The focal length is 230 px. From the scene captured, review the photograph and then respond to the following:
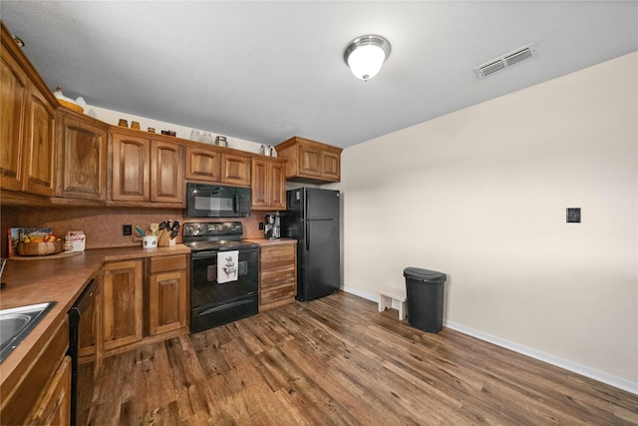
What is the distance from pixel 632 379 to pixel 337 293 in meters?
2.86

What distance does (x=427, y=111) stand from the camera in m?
2.56

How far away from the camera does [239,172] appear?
3.06m

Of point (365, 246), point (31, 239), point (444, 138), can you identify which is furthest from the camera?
point (365, 246)

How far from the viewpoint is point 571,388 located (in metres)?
1.69

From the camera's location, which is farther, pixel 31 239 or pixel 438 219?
pixel 438 219

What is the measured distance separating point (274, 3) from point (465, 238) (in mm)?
2670

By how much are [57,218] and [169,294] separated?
51.4 inches

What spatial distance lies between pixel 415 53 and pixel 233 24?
4.12ft

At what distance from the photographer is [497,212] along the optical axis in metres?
2.28

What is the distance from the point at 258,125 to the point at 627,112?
3.34 meters

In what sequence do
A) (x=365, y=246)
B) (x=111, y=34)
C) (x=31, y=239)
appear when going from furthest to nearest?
(x=365, y=246) > (x=31, y=239) > (x=111, y=34)

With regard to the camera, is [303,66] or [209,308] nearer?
[303,66]

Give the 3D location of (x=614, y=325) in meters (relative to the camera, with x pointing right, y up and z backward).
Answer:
(2.25, -0.86, -1.73)

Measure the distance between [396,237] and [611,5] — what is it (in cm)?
247

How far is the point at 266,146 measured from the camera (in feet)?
11.4

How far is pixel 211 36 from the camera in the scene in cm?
150

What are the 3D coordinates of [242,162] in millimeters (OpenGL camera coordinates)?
(-1040, 693, -3090)

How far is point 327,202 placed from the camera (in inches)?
139

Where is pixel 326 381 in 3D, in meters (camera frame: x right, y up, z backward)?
(0.06, -1.31, -1.76)

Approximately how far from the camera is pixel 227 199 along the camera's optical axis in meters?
2.97

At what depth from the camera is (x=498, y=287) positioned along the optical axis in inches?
89.3

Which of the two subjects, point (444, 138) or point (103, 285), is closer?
point (103, 285)
